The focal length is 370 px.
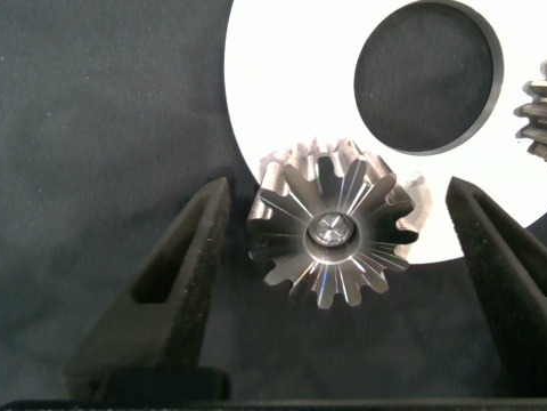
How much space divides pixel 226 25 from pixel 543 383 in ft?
0.432

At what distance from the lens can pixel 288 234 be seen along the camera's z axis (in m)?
0.109

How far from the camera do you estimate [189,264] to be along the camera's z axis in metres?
0.089

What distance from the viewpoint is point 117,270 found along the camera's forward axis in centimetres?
16.1

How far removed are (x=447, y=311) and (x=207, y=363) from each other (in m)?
0.110

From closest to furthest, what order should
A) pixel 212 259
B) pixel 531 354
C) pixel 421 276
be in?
pixel 531 354, pixel 212 259, pixel 421 276

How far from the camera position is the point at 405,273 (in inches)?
5.95

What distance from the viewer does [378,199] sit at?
0.103 metres

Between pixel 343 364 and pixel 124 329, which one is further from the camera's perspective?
pixel 343 364

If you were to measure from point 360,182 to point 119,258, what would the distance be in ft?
0.359

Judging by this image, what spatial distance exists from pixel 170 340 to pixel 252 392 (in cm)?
12.2

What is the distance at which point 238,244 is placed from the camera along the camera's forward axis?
6.00 inches

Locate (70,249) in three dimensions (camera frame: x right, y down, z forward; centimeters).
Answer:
(-8.4, 1.8, 16.0)

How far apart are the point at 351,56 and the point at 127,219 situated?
0.106 m

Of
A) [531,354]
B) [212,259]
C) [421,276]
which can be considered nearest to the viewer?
[531,354]

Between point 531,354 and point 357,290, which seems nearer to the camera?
point 531,354

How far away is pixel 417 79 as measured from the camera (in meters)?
0.127

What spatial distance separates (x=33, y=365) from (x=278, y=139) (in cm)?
15.8

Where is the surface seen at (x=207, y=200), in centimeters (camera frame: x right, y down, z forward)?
(-2.0, -0.2, 11.5)

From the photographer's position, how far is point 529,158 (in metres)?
0.124

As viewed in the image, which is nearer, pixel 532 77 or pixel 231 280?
pixel 532 77

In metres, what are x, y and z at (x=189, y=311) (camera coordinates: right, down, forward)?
(-0.018, 0.023, 0.083)

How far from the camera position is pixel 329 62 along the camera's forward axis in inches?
4.84
